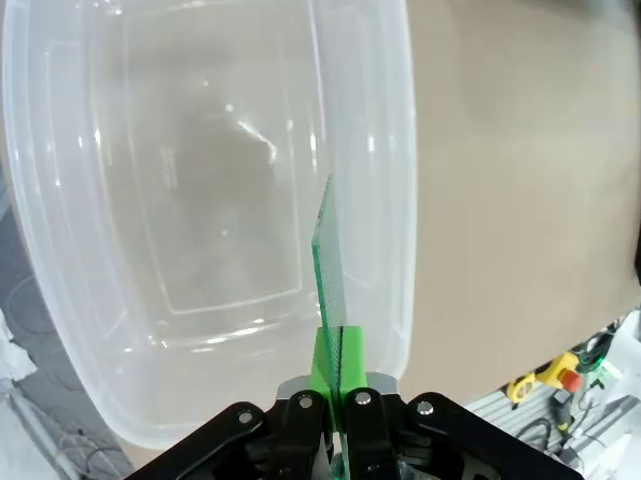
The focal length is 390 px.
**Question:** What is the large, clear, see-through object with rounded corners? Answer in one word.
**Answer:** Container

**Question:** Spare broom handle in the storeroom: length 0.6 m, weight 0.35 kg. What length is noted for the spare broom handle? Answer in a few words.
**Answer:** 0.6 m

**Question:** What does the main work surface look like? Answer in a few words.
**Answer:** A plain tan or brown surface

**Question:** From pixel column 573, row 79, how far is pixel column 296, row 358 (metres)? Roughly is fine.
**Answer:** 0.42

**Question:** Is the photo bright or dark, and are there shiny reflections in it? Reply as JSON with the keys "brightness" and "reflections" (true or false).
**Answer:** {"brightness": "bright", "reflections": true}

